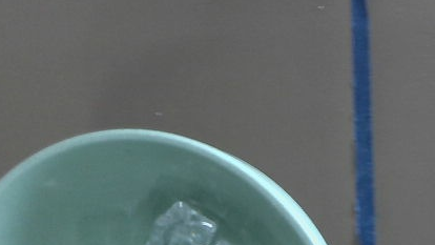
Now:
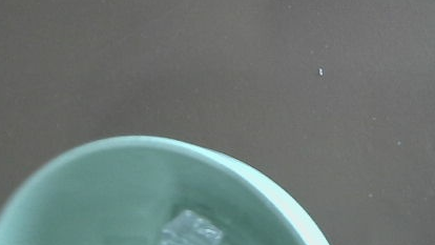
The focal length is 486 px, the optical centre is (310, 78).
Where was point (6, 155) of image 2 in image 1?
[423, 93]
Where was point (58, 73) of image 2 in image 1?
out of view
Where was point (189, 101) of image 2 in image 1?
out of view
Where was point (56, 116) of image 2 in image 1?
out of view
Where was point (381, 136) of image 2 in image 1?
out of view
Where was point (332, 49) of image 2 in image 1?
out of view
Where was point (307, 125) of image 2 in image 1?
out of view
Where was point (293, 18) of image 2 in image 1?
out of view
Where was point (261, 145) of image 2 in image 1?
out of view
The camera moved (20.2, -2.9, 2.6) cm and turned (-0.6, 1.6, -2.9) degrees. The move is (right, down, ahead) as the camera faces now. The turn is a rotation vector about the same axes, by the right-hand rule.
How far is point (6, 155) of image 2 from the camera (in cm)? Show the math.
Same point in image 1: (423, 93)
Lens distortion: small
With the camera's turn undone = (423, 93) rotated by (0.6, -1.6, 2.9) degrees = (408, 93)
Shift in x = 408 - 6 = 402 px
Pixels from centre = 408 - 310 = 98 px
Depth = (focal length * move right - pixels from centre * move ahead) / shift = (486 * 20.2 - 98 * 2.6) / 402 = (9817.2 - 254.8) / 402 = 9562.4 / 402 = 23.8 cm
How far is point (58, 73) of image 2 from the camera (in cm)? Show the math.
Same point in image 1: out of view, so can't triangulate
Estimated depth ~ 23.8 cm
